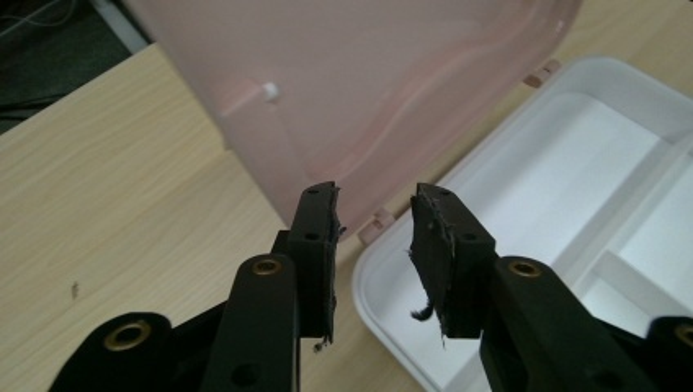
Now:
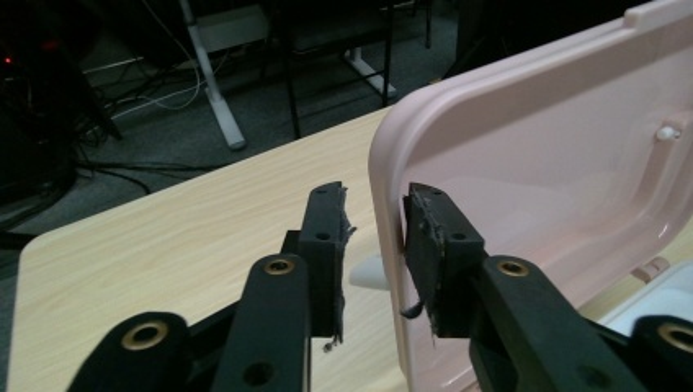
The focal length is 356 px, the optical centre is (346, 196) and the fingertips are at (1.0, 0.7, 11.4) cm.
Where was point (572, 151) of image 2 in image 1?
out of view
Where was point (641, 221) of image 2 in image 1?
[533, 23]
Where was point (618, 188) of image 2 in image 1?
out of view
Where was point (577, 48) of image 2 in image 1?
out of view
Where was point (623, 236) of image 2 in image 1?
[518, 45]
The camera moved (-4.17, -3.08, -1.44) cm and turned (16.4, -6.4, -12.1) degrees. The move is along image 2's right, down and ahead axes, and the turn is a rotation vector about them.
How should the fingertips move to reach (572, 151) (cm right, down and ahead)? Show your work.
In image 1: out of view, so can't triangulate
Depth by eye ≈ 18.6 cm
Right of the camera = (x − centre x) × depth ÷ focal length = (572 − 346) × 18.6 ÷ 356 = 11.8 cm
Down from the camera = (y − centre y) × depth ÷ focal length = (151 − 196) × 18.6 ÷ 356 = -2.4 cm
From the fingertips = (right, down, depth) − fingertips = (11.8, -2.4, 18.6) − (1.0, 0.7, 11.4) = (10.8, -3.1, 7.2) cm
Would closing now pinch that exact spot? no
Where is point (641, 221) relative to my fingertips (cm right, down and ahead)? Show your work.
In image 1: (533, 23)
Lens distortion: small
Corrected for the turn = (533, 23) rotated by (-16.4, 6.4, 12.1) degrees = (592, 173)
Parallax in x = 592 − 641 = -49 px
Pixels from centre = 592 − 346 = 246 px
Depth = (focal length × move right − pixels from centre × move ahead) ÷ parallax = (356 × (-4.17) − 246 × (-1.44)) ÷ (-49) = (-1484.52 − (-354.24)) ÷ (-49) = -1130.28 ÷ (-49) = 23.1 cm
Right of the camera ≈ 19.4 cm
Down from the camera ≈ 1.6 cm
From the fingertips = (right, down, depth) − fingertips = (19.4, 1.6, 23.1) − (1.0, 0.7, 11.4) = (18.4, 0.9, 11.7) cm
Would closing now pinch that exact spot? no
